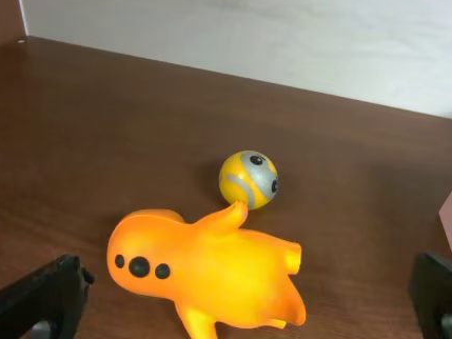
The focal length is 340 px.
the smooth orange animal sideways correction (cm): 2.6 to the left
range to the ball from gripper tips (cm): 21.1
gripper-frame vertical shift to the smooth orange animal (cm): 9.1 down
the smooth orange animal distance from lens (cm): 21.3
